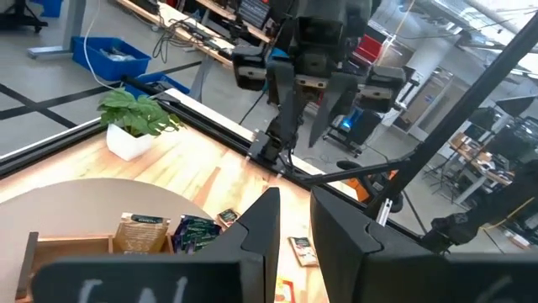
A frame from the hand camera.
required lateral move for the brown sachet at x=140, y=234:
Left.
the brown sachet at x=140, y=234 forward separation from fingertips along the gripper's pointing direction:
9 in.
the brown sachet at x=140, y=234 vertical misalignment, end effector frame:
Down by 7 in.
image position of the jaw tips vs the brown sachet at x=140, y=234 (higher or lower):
Higher.
